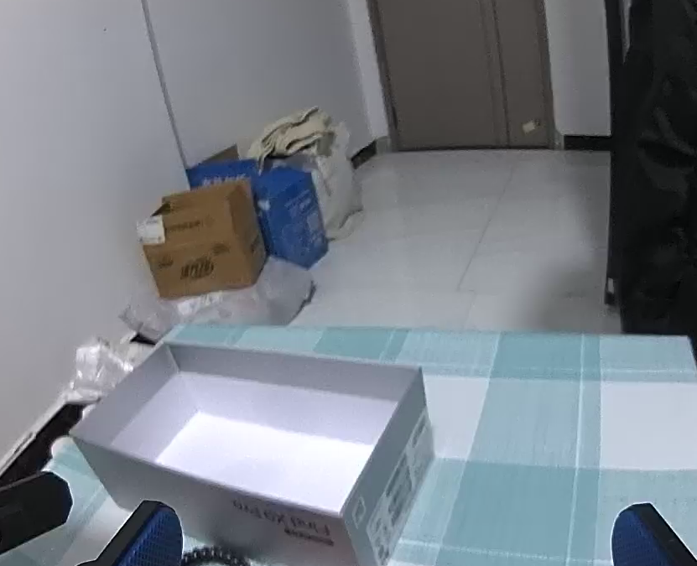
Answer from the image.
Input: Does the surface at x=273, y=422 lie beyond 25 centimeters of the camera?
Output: Yes.
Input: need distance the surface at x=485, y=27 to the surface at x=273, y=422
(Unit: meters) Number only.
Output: 2.386
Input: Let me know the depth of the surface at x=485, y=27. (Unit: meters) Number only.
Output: 2.191
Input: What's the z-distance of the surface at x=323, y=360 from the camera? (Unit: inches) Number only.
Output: 11.0
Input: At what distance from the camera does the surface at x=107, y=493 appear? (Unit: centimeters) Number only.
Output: 29.8
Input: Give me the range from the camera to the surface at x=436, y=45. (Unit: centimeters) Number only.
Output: 233.9
